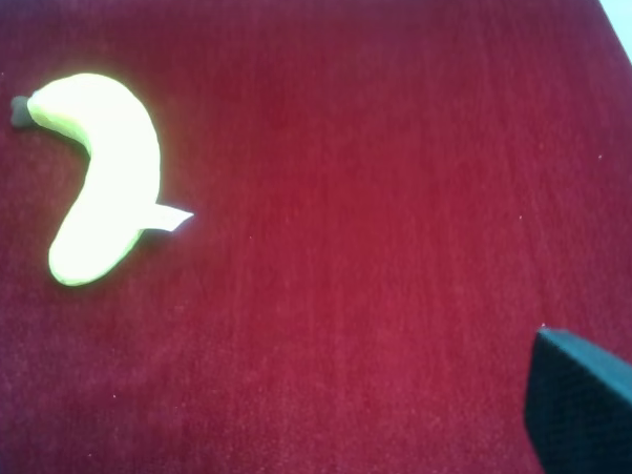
point 357,345 distance from lens: 0.392 metres.
point 433,25 or the banana at pixel 102,186 farther away: Point 433,25.
depth of point 514,68: 0.533 metres.
point 166,59 compared to point 235,416, nearer: Point 235,416.
